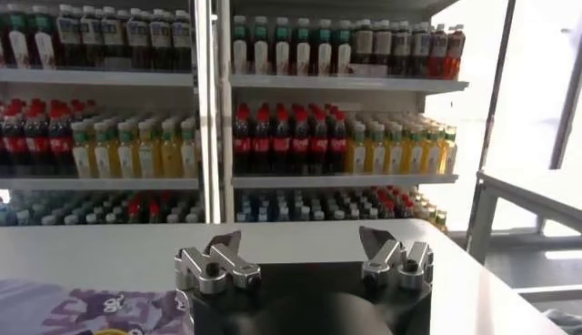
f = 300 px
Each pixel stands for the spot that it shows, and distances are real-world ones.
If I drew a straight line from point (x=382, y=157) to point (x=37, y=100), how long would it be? 1339 millimeters
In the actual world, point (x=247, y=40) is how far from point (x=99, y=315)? 930 millimeters
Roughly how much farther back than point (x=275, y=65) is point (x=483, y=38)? 370 millimeters
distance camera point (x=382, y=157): 1127 millimeters
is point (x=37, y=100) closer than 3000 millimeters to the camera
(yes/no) yes
